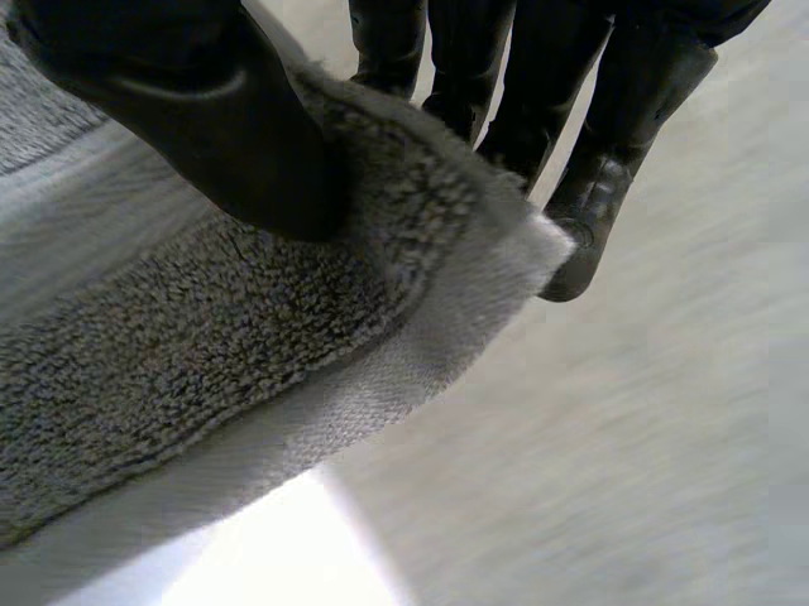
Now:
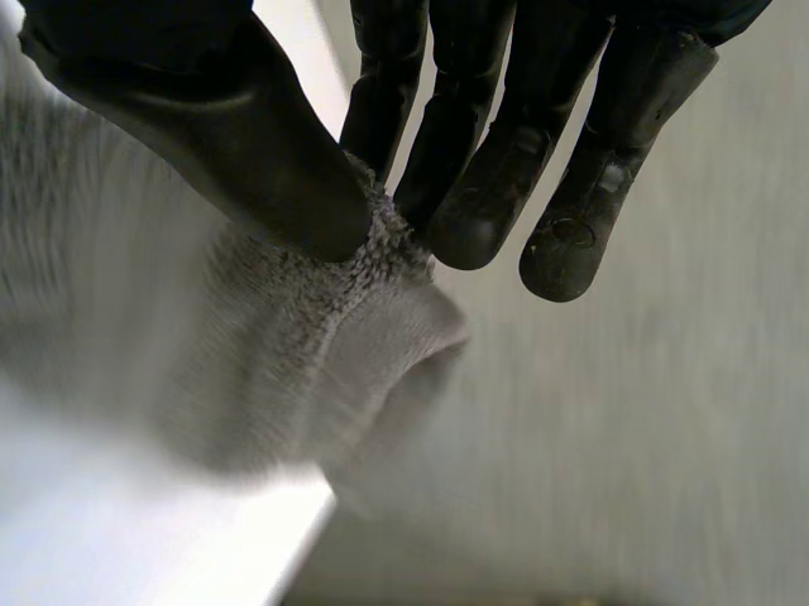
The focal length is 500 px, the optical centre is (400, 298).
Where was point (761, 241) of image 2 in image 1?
[693, 465]
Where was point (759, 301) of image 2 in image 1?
[719, 523]
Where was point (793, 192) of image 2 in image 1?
[699, 416]
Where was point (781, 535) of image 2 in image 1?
out of view
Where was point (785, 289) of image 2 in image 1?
[738, 507]
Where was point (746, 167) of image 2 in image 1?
[648, 402]
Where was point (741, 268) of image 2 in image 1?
[687, 494]
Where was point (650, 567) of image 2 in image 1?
out of view
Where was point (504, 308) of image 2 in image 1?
[477, 581]
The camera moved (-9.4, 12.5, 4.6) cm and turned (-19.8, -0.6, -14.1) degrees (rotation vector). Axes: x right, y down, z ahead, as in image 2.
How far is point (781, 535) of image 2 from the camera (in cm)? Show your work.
Match in image 1: out of view, so can't triangulate
Estimated depth ≈ 63.1 cm
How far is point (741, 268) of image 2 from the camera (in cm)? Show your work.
Match in image 1: (687, 494)
Lens distortion: small
Without the rotation = (687, 494) rotated by (19.8, 0.6, 14.1) degrees = (636, 372)
Disparity in x = 636 - 741 = -105 px
Pixels from centre = 636 - 400 = 236 px
Depth = (focal length · move right - pixels from centre · move ahead) / disparity = (500 · (-9.4) - 236 · 4.6) / (-105) = (-4700 - 1085.6) / (-105) = -5785.6 / (-105) = 55.1 cm
